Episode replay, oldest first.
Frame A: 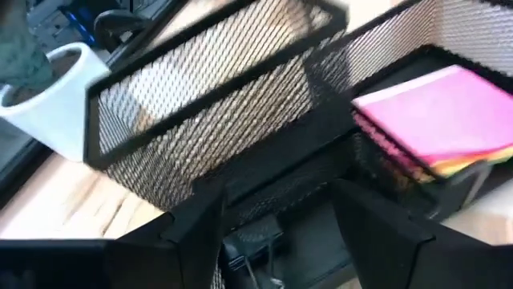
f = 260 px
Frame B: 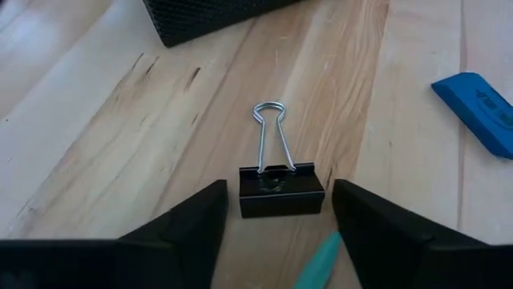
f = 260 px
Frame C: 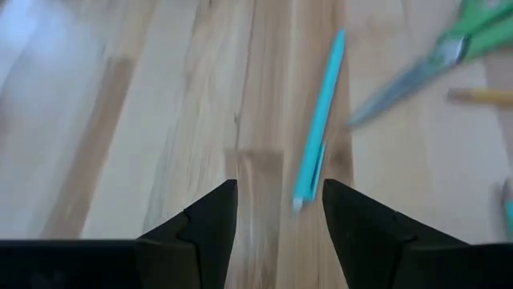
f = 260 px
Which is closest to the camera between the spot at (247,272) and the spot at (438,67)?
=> It's the spot at (247,272).
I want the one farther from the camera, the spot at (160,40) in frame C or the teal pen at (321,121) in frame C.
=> Looks like the spot at (160,40) in frame C.
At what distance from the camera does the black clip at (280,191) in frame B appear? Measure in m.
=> It's 0.104 meters away.
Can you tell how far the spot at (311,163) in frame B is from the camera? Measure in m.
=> I'd estimate 0.115 meters.
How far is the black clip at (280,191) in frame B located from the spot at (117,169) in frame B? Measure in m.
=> I'd say 0.077 meters.
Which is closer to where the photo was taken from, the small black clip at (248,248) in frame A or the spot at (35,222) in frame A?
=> The small black clip at (248,248) in frame A, I think.
